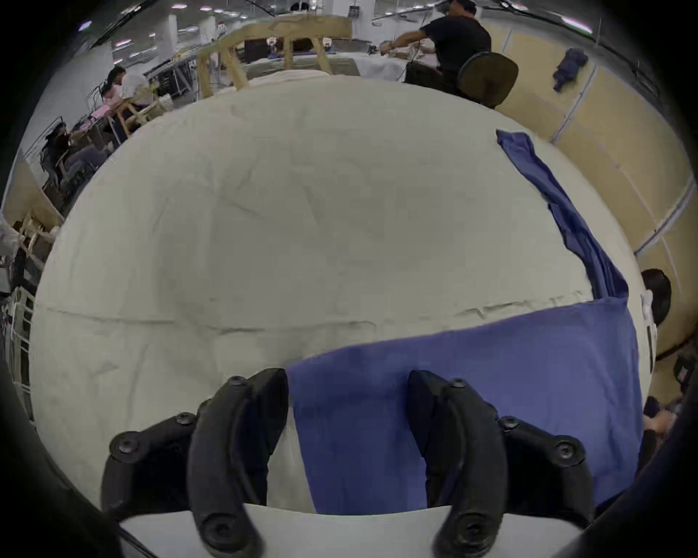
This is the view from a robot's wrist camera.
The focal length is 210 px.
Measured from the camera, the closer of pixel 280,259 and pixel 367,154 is pixel 280,259.
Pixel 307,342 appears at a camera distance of 8.8 centimeters.
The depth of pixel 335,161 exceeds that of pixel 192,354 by 7.2 centimeters.
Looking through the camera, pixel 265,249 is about 10.8 centimeters away.
